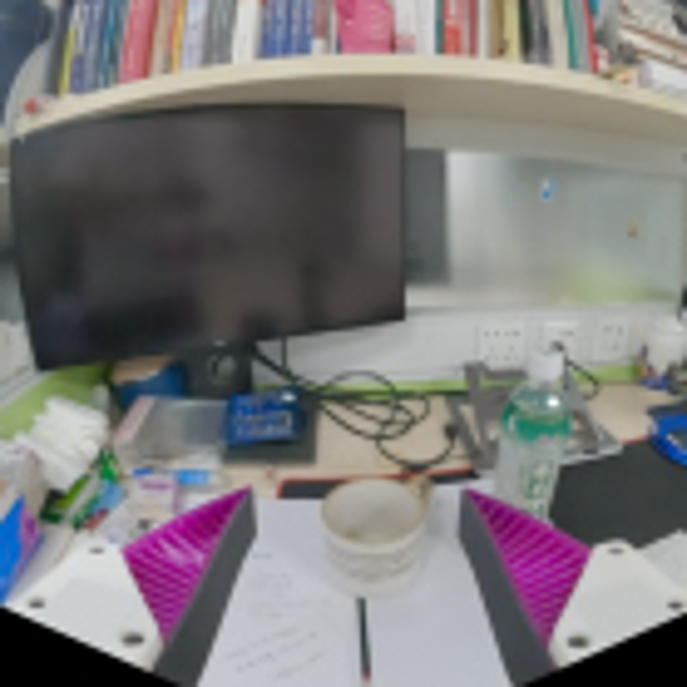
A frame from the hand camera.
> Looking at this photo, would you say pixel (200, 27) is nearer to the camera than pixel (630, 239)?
yes
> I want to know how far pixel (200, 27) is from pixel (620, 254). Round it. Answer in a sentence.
It's about 79 cm.
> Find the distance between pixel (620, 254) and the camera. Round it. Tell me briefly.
Around 68 cm.
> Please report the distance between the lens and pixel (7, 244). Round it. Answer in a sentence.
The camera is 44 cm from pixel (7, 244).
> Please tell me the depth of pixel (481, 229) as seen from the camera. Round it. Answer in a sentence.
It's roughly 69 cm from the lens.
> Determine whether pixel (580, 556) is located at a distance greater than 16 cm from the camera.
no
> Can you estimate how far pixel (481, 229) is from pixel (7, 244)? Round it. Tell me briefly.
Somewhere around 74 cm.
